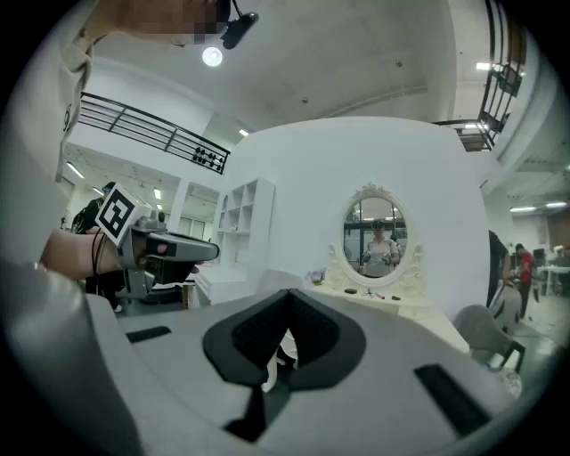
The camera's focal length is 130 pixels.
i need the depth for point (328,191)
approx. 113 centimeters
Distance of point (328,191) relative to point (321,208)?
approx. 16 centimeters
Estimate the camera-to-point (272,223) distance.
approx. 153 centimeters
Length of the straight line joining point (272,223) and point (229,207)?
approx. 78 centimeters
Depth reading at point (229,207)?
approx. 185 centimeters
